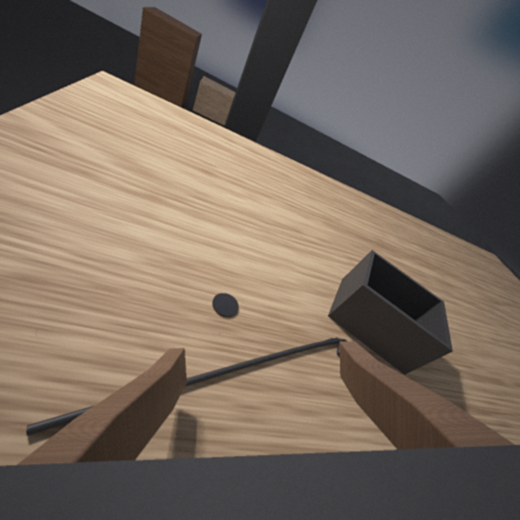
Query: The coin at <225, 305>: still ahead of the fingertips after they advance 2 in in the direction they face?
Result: yep
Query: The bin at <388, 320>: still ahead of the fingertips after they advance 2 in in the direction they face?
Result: yep
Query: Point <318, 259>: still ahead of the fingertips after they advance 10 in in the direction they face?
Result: nope
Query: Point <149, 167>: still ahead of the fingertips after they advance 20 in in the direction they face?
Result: nope
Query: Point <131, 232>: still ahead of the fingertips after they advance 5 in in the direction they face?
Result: nope
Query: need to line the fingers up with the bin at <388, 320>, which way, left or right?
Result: right
